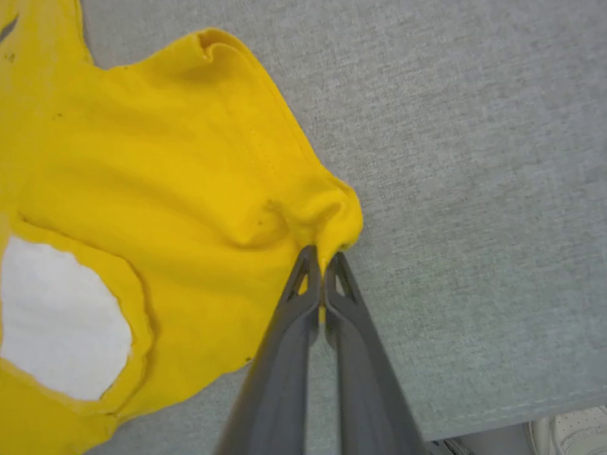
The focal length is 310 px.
The distance separating the surface at (x=368, y=134) and the surface at (x=470, y=416) is roughly 10.8 cm.
The vector from the surface at (x=422, y=227) to the surface at (x=118, y=36) has a length of 13.7 cm.
Looking through the camera, the surface at (x=470, y=416) is about 11.1 cm away.
From where the picture was taken, the surface at (x=118, y=36) is about 12.2 cm away.
The camera sees the surface at (x=538, y=301) at a depth of 10.2 cm.
The surface at (x=416, y=245) sits 10.6 cm from the camera.
The estimated distance from the surface at (x=538, y=301) to the surface at (x=169, y=201) is 13.5 cm.
The estimated depth of the surface at (x=422, y=227) from the camera is 10.6 cm.
